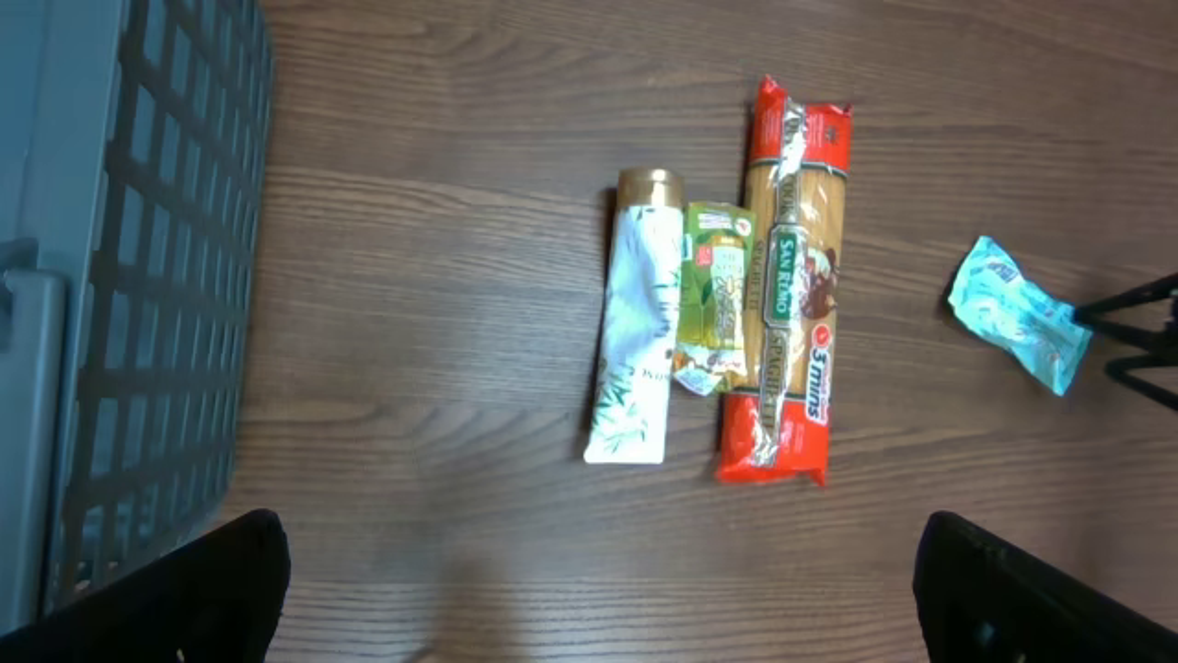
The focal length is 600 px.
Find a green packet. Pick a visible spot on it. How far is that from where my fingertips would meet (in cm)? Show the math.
Where the fingertips would meet: pixel (585, 544), depth: about 9.5 cm
Green packet: pixel (709, 367), depth: about 42.8 cm
Forward = object depth - fingertip depth = 42.8 - 9.5 = 33.3 cm
Right of the fingertips: about 8.5 cm
Down from the fingertips: about -0.9 cm
Distance = sqrt(forward^2 + right^2 + down^2) = sqrt(33.3^2 + 8.5^2 + (-0.9)^2) = 34.4 cm
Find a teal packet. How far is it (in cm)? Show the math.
Pixel: (1004, 306)
Opposite edges: (961, 268), (1077, 365)
Size in the image = sqrt((1077 - 961)^2 + (365 - 268)^2) = 151 px
True size: about 12.8 cm
Distance from the camera = focal length * true size / size in the image = 600 * 12.8 / 151 = 50.9 cm
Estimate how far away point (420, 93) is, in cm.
44.2
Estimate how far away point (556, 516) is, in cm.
43.8
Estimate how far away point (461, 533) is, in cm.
42.3
